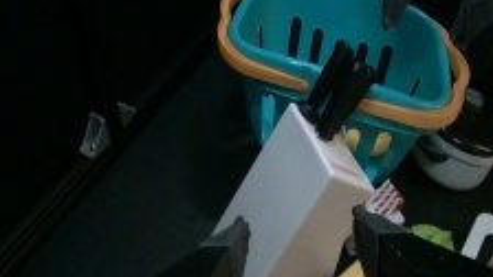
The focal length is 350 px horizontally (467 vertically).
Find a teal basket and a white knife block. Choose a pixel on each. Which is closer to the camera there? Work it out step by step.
Teal basket: pixel (353, 34), depth ≈ 46.3 cm
White knife block: pixel (298, 209), depth ≈ 26.7 cm
Depths: 26.7 < 46.3
Answer: white knife block
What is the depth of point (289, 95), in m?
0.34
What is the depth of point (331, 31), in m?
0.47
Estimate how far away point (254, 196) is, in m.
0.30
